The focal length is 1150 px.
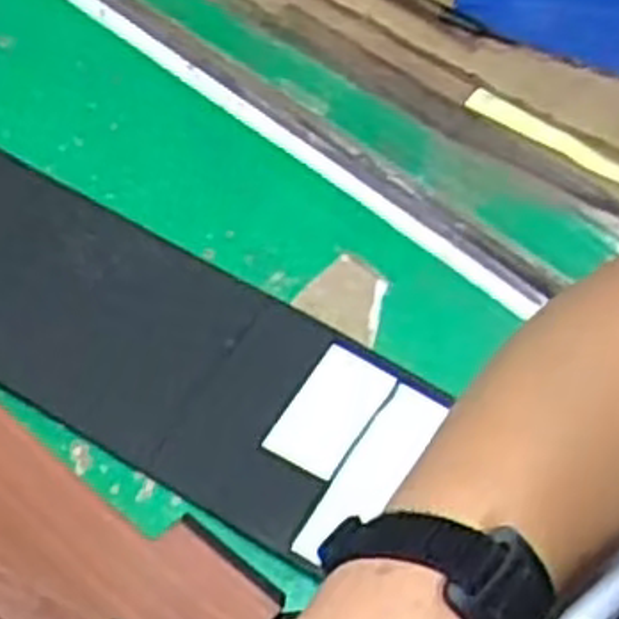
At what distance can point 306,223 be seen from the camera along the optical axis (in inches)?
21.16

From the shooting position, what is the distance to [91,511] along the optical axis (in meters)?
0.43

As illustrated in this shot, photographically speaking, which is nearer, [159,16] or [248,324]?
[248,324]

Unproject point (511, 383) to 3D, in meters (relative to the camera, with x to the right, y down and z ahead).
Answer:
(0.071, 0.026, 0.404)

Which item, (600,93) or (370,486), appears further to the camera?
(600,93)

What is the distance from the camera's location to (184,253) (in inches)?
20.44

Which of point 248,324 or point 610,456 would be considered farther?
point 248,324

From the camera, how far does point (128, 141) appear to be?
0.56m

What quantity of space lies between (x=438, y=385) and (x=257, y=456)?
0.09 meters

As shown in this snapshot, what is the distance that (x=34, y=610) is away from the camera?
14.88 inches

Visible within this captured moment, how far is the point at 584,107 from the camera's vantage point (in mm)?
579

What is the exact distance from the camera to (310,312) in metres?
0.51

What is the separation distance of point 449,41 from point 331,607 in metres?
0.34

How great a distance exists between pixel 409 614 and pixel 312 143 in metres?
0.29

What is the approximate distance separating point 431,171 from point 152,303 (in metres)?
0.15

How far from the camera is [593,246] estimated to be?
0.53m

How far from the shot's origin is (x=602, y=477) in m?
0.38

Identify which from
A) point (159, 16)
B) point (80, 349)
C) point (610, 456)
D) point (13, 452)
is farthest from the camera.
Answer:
point (159, 16)

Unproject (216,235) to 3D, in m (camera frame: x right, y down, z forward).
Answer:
(-0.043, -0.034, 0.532)

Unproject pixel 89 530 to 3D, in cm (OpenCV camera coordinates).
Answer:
(-8.1, 8.2, 42.7)

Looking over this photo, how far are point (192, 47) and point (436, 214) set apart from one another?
0.16 m

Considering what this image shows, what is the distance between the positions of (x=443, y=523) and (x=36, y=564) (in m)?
0.15

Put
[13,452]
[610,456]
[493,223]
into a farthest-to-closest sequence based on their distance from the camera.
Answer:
[493,223] → [13,452] → [610,456]
